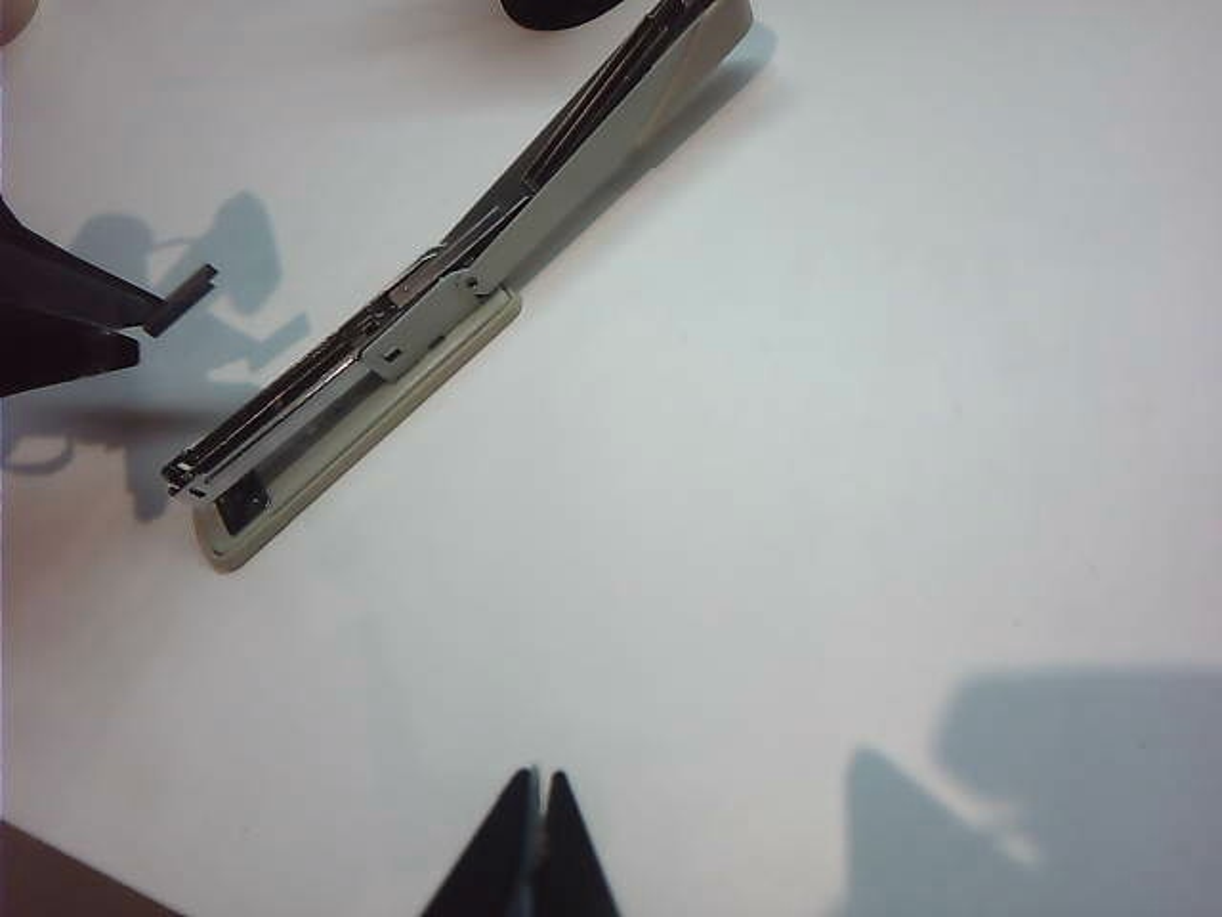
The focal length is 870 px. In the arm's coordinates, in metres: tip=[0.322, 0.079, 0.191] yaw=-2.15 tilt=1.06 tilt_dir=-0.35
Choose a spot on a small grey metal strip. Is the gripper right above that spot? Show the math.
Small grey metal strip: at (188, 297)
Spot straight below the gripper: (825, 859)
Offset right in the picture ≈ -0.232 m
Offset up in the picture ≈ 0.205 m
Picture right, in the arm's axes = (cos(yaw), sin(yaw)) = (cos(-2.15), sin(-2.15)) = (-0.547, -0.837)
Picture up, in the arm's axes = (-sin(yaw), cos(yaw)) = (0.837, -0.547)
Move = offset right · picture right + offset up · picture up = -0.232 · (-0.547, -0.837) + 0.205 · (0.837, -0.547) = (0.298, 0.082) m
New position = tip + move = (0.322, 0.079) + (0.298, 0.082) = (0.620, 0.161) m
Length of the move = √(0.298² + 0.082²) = 0.309 m
Lined up (within 0.02 m)? 0.309 ≥ 0.02, so no
